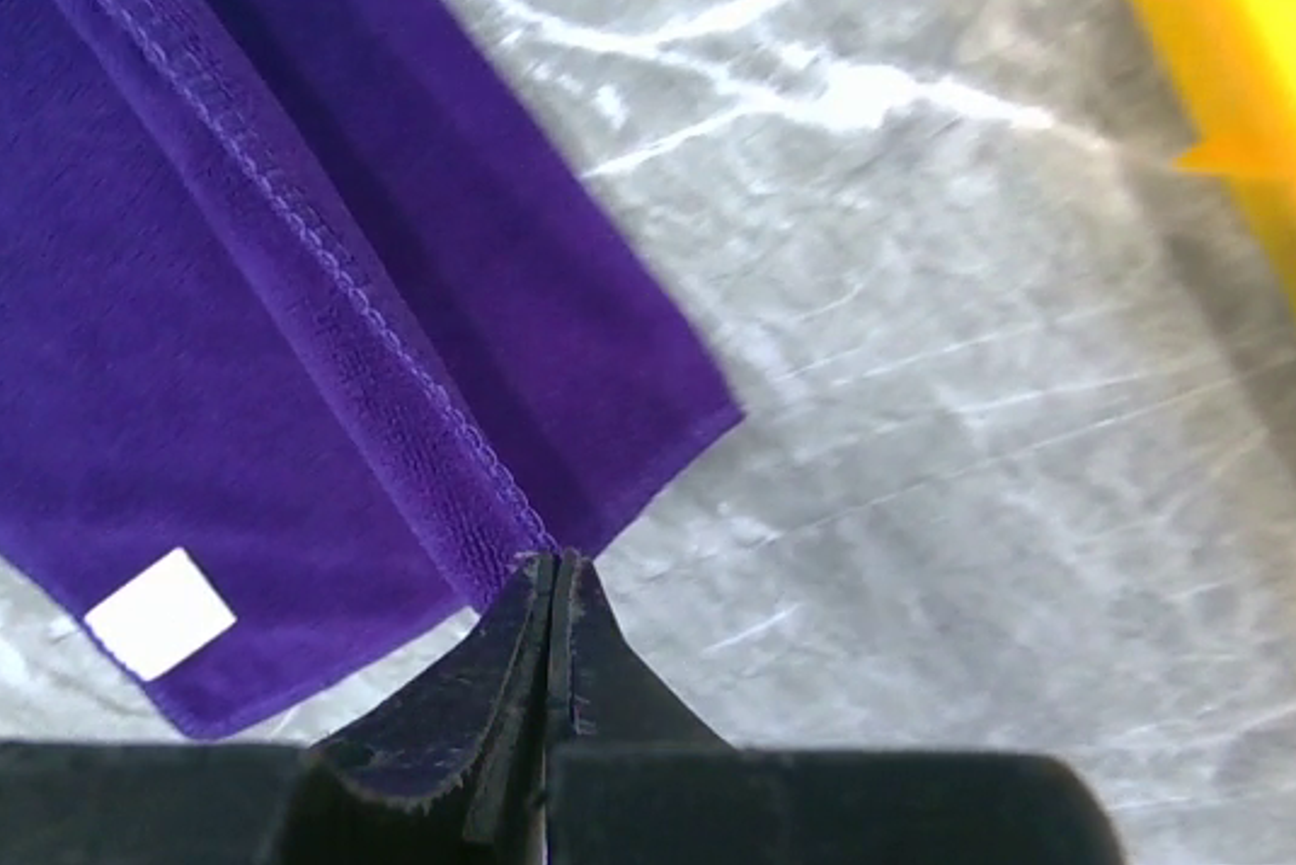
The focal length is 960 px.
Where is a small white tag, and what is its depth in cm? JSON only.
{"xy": [165, 614], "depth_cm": 24.8}
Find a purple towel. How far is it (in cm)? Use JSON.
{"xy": [197, 255], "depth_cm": 21.6}
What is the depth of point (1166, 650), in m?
0.25
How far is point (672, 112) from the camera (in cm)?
20.5
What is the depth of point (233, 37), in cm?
20.0
